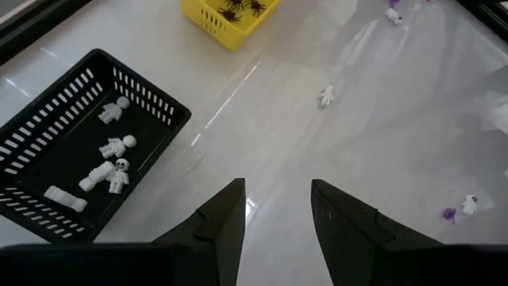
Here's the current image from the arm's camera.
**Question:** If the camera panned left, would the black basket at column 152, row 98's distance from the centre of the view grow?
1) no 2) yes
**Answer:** 1

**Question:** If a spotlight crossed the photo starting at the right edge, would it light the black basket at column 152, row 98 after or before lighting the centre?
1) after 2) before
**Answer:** 1

